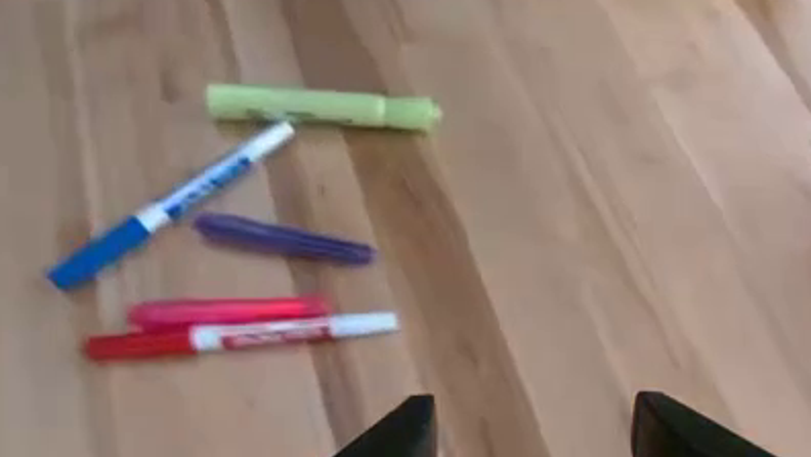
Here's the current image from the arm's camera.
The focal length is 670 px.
Q1. Would the light-blue marker at (x=109, y=246) have a smaller row number than the green marker at (x=236, y=101) in an image array where row 0 is the top?
A1. no

Q2. If x increases rightward in the image, is the image x of the light-blue marker at (x=109, y=246) minus the image x of the green marker at (x=236, y=101) negative or positive?
A2. negative

Q3. Suppose the light-blue marker at (x=109, y=246) stays put and the green marker at (x=236, y=101) is blown away from it. Would the green marker at (x=236, y=101) drift to the right in the photo?
A3. yes

Q4. If you crop this photo a little at a time from the bottom edge, which of the green marker at (x=236, y=101) or the light-blue marker at (x=109, y=246) gets cut off first?
A4. the light-blue marker

